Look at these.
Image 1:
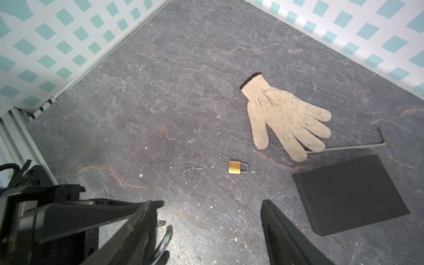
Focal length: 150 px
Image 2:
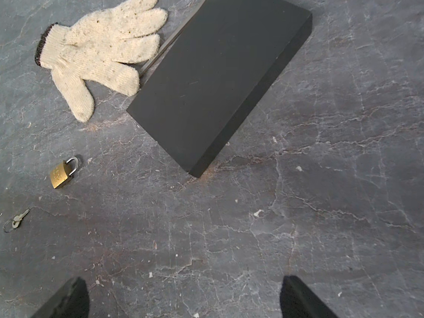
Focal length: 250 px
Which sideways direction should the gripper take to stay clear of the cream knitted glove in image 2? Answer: Right.
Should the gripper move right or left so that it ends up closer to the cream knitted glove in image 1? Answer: Right.
